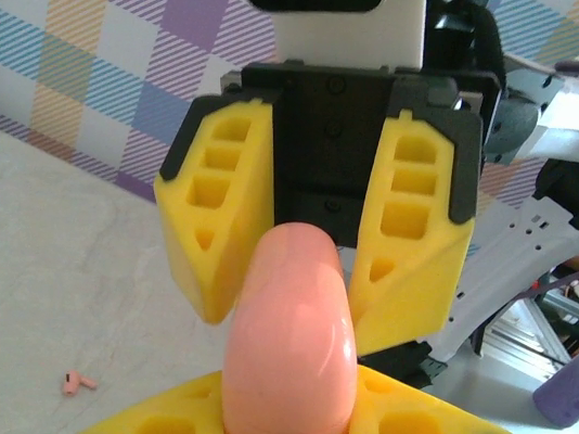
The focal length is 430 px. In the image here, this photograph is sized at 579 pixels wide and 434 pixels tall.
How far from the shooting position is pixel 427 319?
105mm

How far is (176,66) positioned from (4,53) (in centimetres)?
30.0

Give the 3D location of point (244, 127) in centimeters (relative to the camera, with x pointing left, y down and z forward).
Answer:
(1.3, -2.6, 12.7)

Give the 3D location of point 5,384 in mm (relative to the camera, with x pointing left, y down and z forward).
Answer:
(260, 154, 376)

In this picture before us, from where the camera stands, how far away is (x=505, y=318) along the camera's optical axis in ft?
3.146

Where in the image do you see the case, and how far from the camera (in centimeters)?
(293,342), 6.0 centimeters

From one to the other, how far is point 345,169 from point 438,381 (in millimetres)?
616

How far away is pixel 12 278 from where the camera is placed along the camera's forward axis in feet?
1.551

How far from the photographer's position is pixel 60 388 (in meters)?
0.394

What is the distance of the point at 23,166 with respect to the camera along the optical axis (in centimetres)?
64.7

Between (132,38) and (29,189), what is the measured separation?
287 mm

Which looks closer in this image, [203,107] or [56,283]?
[203,107]

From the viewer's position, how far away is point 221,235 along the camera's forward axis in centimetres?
10.0

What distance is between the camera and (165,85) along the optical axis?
28.06 inches

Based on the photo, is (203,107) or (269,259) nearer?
(269,259)

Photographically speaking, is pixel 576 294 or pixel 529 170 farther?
pixel 576 294

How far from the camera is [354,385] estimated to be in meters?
0.065

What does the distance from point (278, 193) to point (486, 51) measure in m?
0.135
